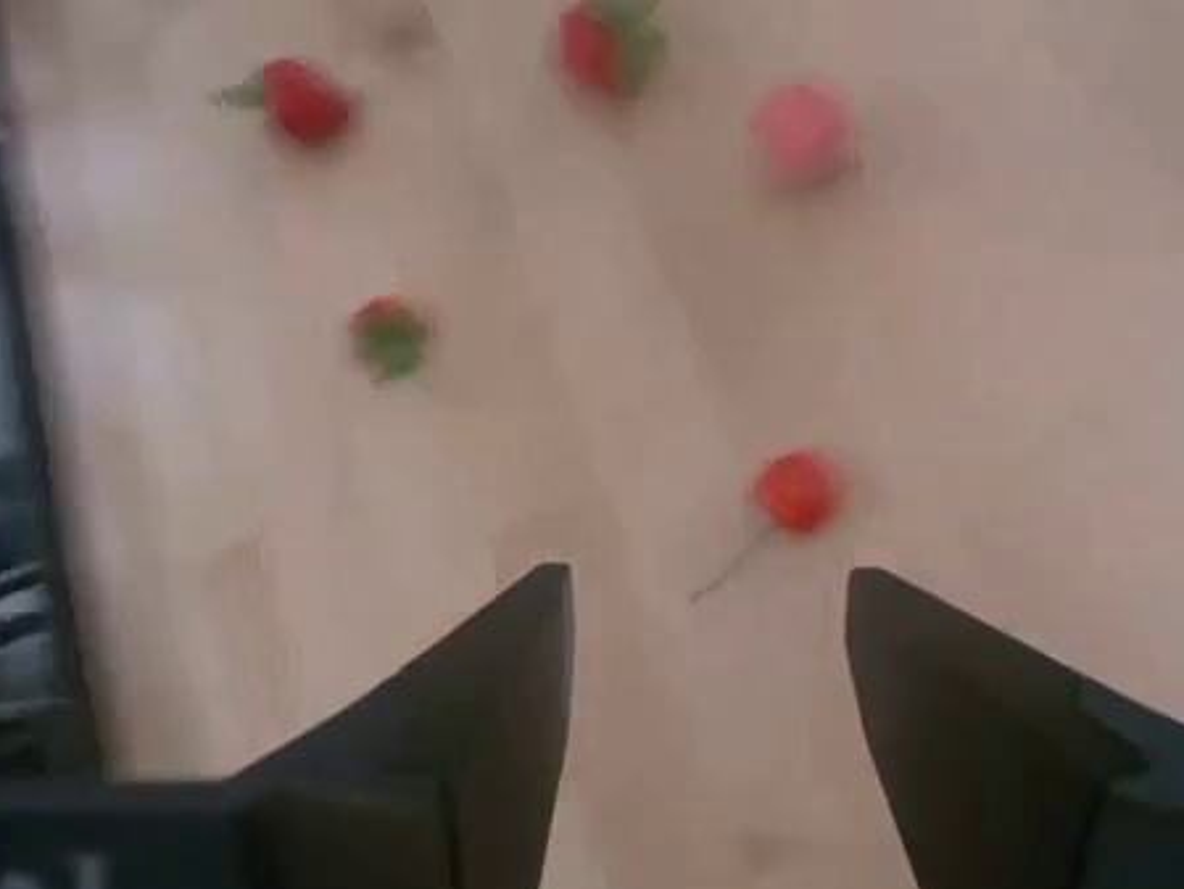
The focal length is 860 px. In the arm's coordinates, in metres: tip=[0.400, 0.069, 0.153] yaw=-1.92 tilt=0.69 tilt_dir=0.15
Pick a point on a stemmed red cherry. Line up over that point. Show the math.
Stemmed red cherry: pixel (795, 489)
Going straight down, the gripper lands at: (880, 653)
Error right in the picture: about -0.019 m
Error up in the picture: about 0.046 m
Picture right, in the arm's axes = (cos(yaw), sin(yaw)) = (cos(-1.92), sin(-1.92)) = (-0.342, -0.940)
Picture up, in the arm's axes = (-sin(yaw), cos(yaw)) = (0.940, -0.342)
Move = error right * picture right + error up * picture up = -0.019 * (-0.342, -0.940) + 0.046 * (0.940, -0.342) = (0.050, 0.002) m
Target = tip + move = (0.400, 0.069) + (0.050, 0.002) = (0.450, 0.071) m
Distance to move = sqrt(0.050^2 + 0.002^2) = 0.050 m
Lined up before moving (within 0.02 m)? 0.050 >= 0.02, so no
